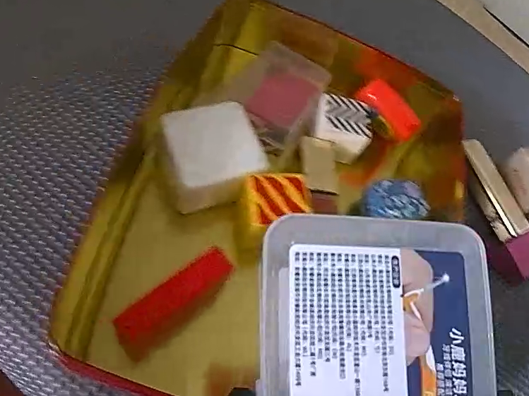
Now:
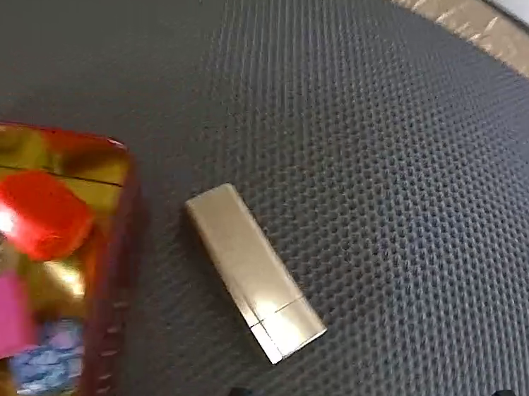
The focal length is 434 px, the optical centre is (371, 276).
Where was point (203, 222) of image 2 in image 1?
[471, 157]
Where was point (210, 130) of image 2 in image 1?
hidden
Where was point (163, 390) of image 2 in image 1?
hidden
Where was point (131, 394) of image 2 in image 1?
hidden
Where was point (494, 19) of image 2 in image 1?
out of view
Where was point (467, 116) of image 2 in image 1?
out of view
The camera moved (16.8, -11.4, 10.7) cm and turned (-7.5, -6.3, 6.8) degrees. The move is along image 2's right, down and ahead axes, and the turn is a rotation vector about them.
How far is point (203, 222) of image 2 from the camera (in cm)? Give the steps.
Match in image 1: (471, 157)
Lens distortion: too large to triangulate
Estimated depth ≈ 17.9 cm
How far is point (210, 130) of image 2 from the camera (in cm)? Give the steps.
Match in image 1: hidden, so can't triangulate
Estimated depth ≈ 20.9 cm
